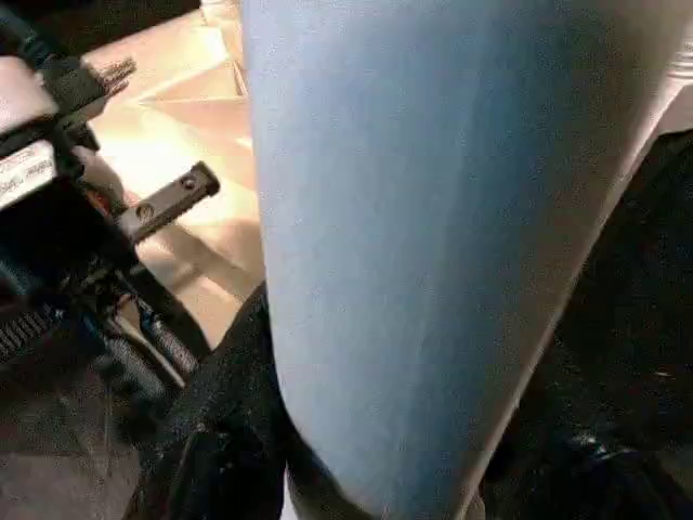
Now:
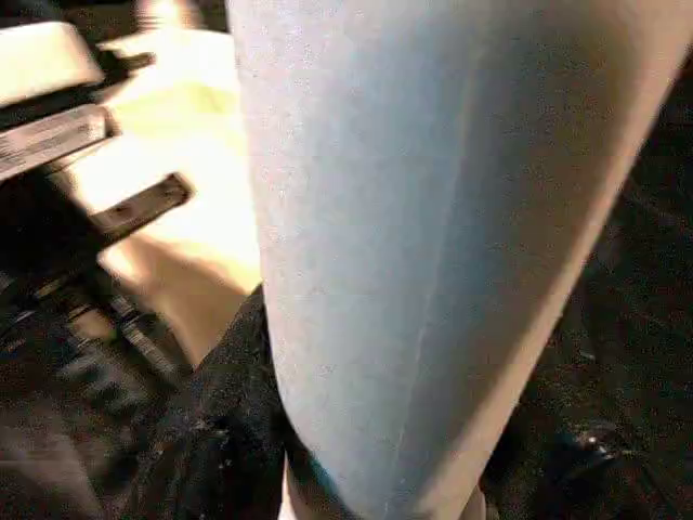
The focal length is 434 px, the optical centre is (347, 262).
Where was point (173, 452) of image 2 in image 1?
on the gripper
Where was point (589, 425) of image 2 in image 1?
on the gripper
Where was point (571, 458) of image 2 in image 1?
on the gripper
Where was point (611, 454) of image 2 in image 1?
on the gripper
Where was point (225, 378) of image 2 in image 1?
on the gripper
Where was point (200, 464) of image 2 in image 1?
on the gripper
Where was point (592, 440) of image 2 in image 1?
on the gripper
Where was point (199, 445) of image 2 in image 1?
on the gripper
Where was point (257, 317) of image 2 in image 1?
on the gripper
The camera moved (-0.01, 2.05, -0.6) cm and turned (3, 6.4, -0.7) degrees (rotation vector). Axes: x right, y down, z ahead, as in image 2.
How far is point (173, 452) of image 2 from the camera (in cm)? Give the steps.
Match in image 1: it moves with the camera, so can't triangulate
Estimated depth ≈ 5.9 cm
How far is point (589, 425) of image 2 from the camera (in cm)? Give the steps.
Match in image 1: it moves with the camera, so can't triangulate
Estimated depth ≈ 6.5 cm
